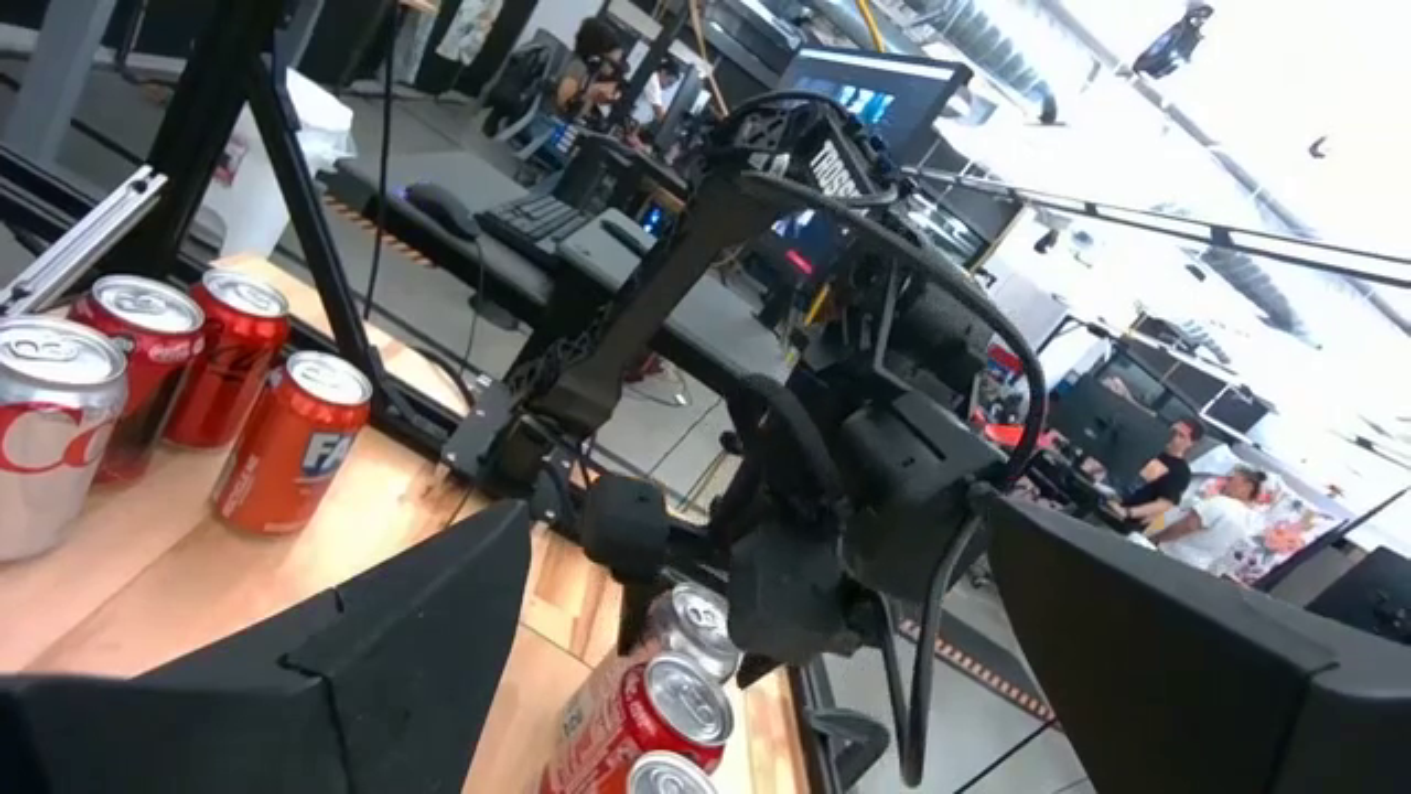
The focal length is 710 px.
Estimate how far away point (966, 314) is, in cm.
34.2
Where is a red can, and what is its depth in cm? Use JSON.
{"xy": [311, 411], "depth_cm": 44.8}
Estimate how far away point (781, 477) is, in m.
0.36
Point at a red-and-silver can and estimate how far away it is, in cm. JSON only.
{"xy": [243, 305], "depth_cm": 48.1}
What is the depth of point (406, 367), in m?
0.78
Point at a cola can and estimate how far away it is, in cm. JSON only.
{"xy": [148, 318], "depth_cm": 40.8}
